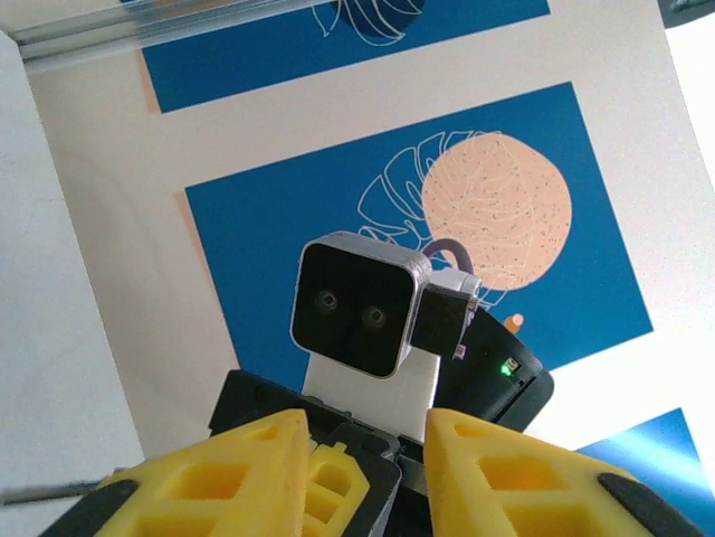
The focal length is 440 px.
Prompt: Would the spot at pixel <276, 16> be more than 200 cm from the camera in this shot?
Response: No

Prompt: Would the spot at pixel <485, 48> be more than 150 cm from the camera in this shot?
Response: No

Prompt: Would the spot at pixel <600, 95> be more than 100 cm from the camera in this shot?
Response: No

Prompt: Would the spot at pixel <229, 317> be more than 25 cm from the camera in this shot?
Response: Yes

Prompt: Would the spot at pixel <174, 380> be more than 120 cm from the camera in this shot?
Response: No

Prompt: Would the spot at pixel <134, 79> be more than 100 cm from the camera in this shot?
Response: No

